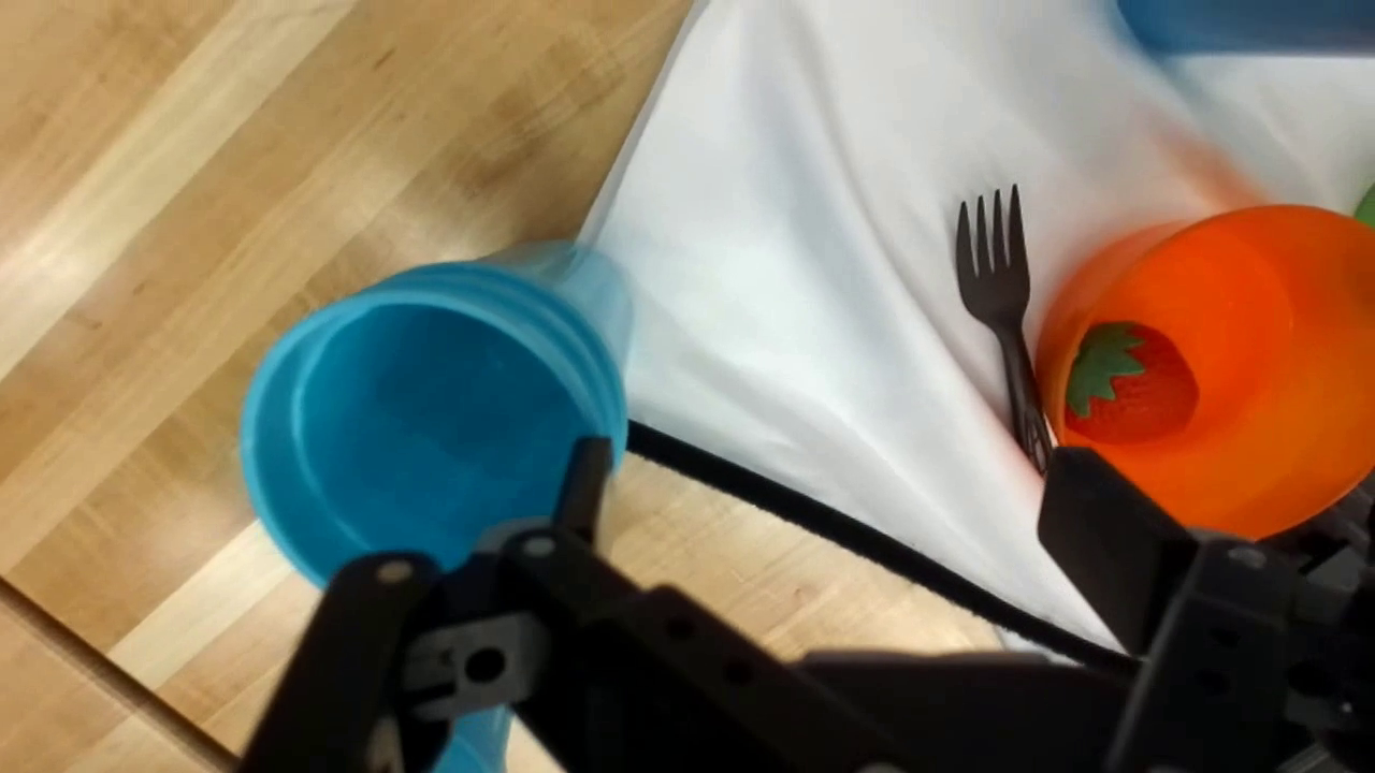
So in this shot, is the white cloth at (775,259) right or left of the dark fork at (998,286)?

left

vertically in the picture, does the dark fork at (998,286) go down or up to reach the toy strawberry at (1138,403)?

down

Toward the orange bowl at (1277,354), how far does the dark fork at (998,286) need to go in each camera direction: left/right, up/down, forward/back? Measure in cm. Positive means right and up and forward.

[+10.9, -2.6, +0.6]

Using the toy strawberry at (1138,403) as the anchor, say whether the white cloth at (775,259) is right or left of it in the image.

left

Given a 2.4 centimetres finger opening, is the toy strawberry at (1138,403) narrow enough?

No.

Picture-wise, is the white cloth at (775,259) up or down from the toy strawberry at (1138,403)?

up

